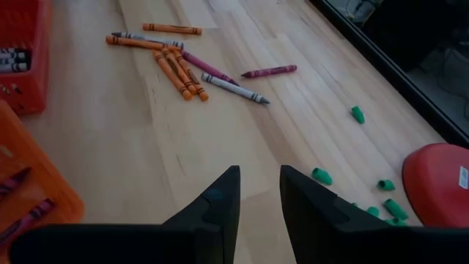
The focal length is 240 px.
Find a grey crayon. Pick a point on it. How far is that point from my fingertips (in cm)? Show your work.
Where the fingertips would meet: at (259, 173), depth ≈ 10.9 cm
Grey crayon: at (210, 79), depth ≈ 30.0 cm
Ahead = object depth - fingertip depth = 30.0 - 10.9 = 19.1 cm
Right of the fingertips ≈ -4.3 cm
Down from the fingertips ≈ -8.5 cm
Distance = √(ahead² + right² + down²) = √(19.1² + (-4.3)² + (-8.5)²) = 21.3 cm
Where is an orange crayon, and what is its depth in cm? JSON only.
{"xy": [158, 57], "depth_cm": 29.9}
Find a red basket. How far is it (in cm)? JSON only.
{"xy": [25, 14], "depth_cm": 23.9}
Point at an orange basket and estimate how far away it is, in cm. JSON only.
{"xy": [13, 204], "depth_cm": 17.5}
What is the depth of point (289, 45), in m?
0.397
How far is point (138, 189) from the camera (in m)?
0.204
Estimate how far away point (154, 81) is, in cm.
28.3
